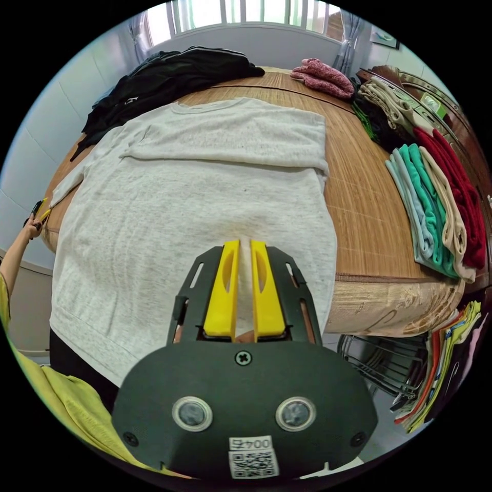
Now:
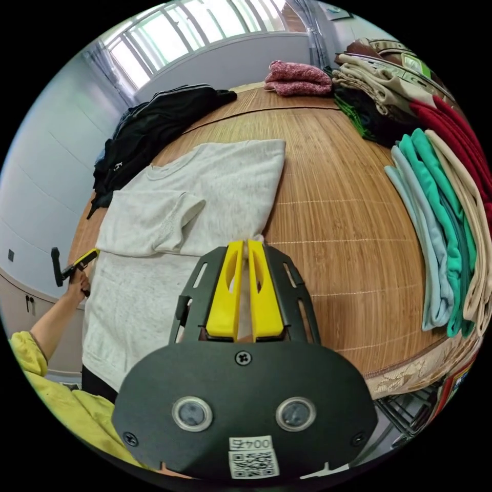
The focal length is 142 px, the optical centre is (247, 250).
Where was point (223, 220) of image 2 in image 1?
[294, 147]
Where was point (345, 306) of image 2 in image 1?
[373, 226]
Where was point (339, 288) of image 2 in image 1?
[368, 214]
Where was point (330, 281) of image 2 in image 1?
[363, 208]
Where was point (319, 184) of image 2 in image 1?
[347, 154]
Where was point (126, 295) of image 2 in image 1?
[143, 209]
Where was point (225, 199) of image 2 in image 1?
[291, 136]
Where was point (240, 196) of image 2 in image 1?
[303, 138]
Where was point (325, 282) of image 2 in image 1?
[360, 208]
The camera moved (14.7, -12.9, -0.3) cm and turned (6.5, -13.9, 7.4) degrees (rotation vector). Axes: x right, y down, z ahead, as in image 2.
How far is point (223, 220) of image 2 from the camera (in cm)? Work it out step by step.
Same point in image 1: (294, 147)
Lens distortion: too large to triangulate
Estimated depth ≈ 20.9 cm
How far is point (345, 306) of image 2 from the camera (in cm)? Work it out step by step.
Same point in image 1: (373, 226)
Lens distortion: too large to triangulate
Estimated depth ≈ 14.6 cm
